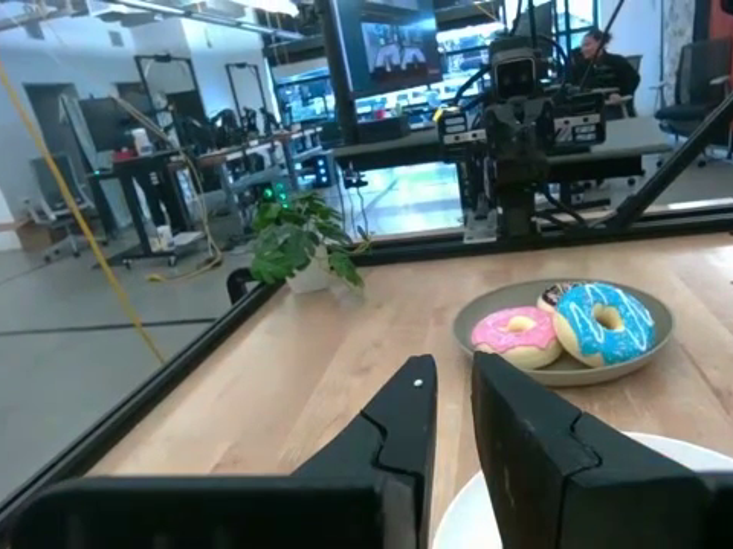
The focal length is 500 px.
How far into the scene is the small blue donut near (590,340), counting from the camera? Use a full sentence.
The camera sees the small blue donut near (590,340) at a depth of 39.0 centimetres.
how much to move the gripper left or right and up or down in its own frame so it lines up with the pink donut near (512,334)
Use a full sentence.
The alignment correction needed for the pink donut near (512,334) in the end effector's frame is 8.6 centimetres right and 14.0 centimetres down.
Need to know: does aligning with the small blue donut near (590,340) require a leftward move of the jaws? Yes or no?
no
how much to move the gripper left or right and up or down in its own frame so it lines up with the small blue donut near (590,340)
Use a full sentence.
The in-plane displacement from the gripper axis to the small blue donut near (590,340) amounts to 13.7 centimetres right and 12.3 centimetres down.
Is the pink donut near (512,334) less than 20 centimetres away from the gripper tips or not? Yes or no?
no
